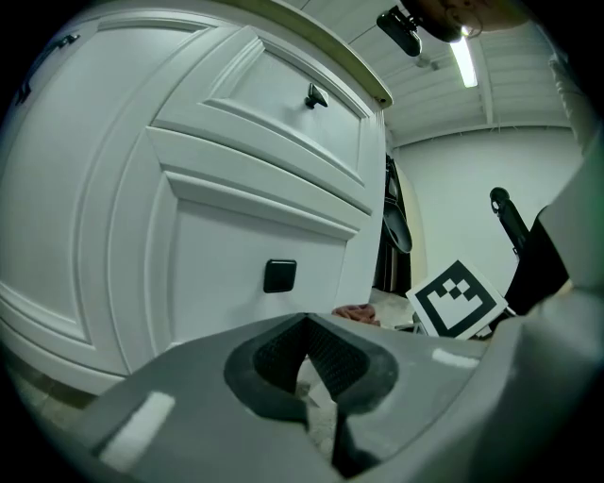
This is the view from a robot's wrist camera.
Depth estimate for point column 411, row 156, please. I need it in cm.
around 201.8 centimeters
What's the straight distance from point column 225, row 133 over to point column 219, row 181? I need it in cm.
around 4.5 centimeters
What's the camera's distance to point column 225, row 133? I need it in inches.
around 3.7 inches
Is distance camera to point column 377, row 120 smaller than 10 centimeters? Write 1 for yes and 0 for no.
0
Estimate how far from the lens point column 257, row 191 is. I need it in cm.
around 11.5 centimeters
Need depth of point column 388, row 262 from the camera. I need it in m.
around 1.556 meters
